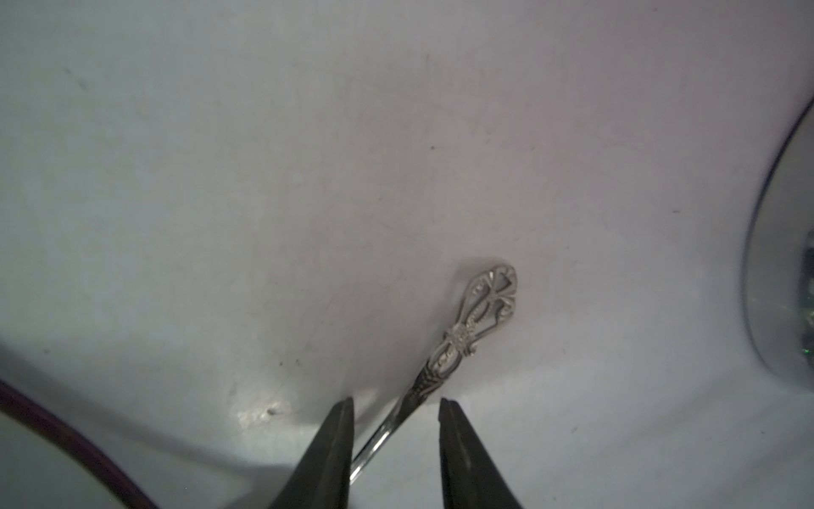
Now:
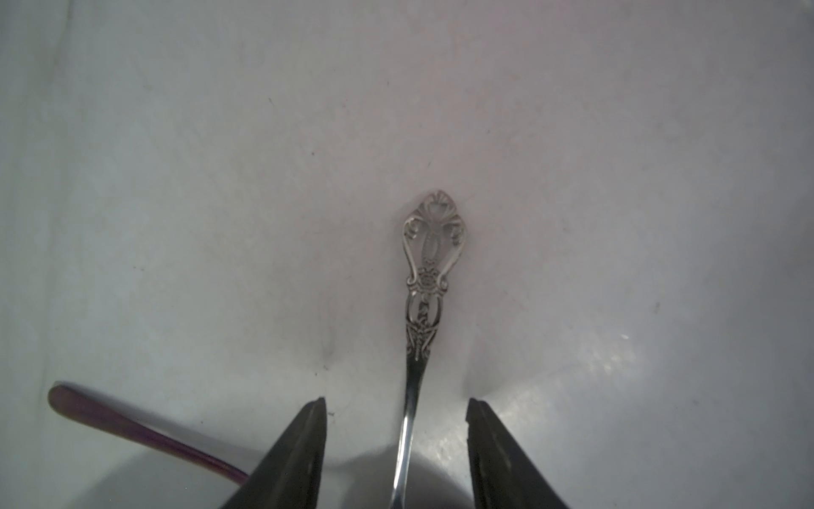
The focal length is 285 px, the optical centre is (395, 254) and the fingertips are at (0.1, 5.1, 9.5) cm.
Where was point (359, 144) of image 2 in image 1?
[478, 178]
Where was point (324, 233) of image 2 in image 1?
[394, 231]
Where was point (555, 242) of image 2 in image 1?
[556, 357]
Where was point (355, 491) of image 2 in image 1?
[247, 500]
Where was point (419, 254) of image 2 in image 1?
[469, 310]
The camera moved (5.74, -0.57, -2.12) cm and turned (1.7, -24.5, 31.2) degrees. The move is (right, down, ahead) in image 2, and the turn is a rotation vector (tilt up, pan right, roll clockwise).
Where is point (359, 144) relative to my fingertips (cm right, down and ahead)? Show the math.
In image 1: (478, 178)
Lens distortion: small
Without the rotation = (478, 178) rotated by (-1.7, 24.5, -31.2) degrees = (563, 97)
Shift in x = 563 - 359 = 204 px
Pixels from centre = 563 - 395 = 168 px
Depth = (focal length * move right - pixels from centre * move ahead) / shift = (285 * 5.74 - 168 * (-2.12)) / 204 = (1635.9 - (-356.16)) / 204 = 1992.06 / 204 = 9.8 cm
Right of the camera: about -1.2 cm
Down from the camera: about -3.5 cm
Offset = (right, down, depth) - fingertips = (-1.2, -3.5, 9.8) - (0.1, 5.1, 9.5) = (-1.3, -8.6, 0.3) cm
If I closed now, would that point be between the fingertips? no
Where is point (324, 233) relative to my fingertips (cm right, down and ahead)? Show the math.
In image 1: (394, 231)
Lens distortion: small
Without the rotation = (394, 231) rotated by (-1.7, 24.5, -31.2) degrees = (506, 207)
Shift in x = 506 - 324 = 182 px
Pixels from centre = 506 - 395 = 111 px
Depth = (focal length * move right - pixels from centre * move ahead) / shift = (285 * 5.74 - 111 * (-2.12)) / 182 = (1635.9 - (-235.32)) / 182 = 1871.22 / 182 = 10.3 cm
Right of the camera = (x - centre x) * depth / focal length = (324 - 395) * 10.3 / 285 = -2.6 cm
Down from the camera = (y - centre y) * depth / focal length = (233 - 254) * 10.3 / 285 = -0.8 cm
Offset = (right, down, depth) - fingertips = (-2.6, -0.8, 10.3) - (0.1, 5.1, 9.5) = (-2.7, -5.9, 0.8) cm
If I closed now, would that point be between the fingertips? no
